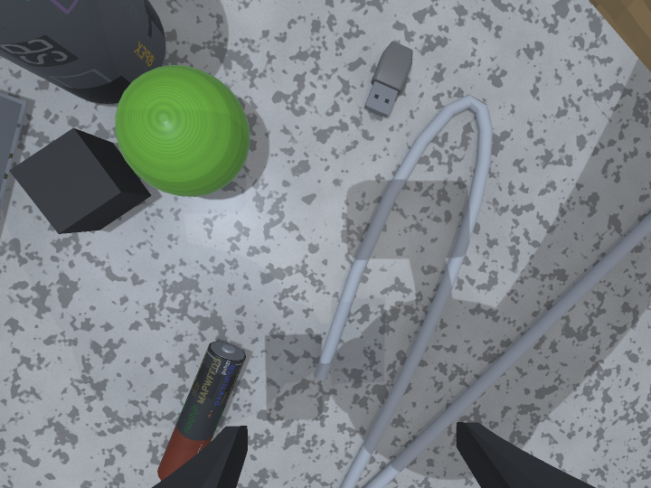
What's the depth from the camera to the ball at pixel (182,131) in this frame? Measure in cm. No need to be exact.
12 cm.

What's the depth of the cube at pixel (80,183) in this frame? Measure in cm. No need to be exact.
14 cm.

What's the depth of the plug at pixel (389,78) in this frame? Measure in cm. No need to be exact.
16 cm.

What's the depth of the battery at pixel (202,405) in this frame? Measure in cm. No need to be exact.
16 cm.

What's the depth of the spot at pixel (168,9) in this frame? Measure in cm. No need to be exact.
16 cm.

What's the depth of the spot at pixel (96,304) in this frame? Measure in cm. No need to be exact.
17 cm.

